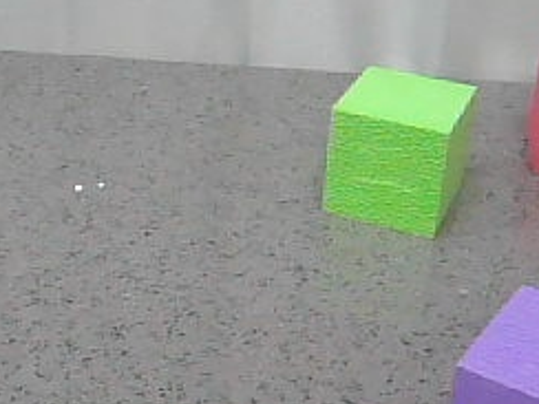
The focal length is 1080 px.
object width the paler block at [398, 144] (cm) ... 7.1
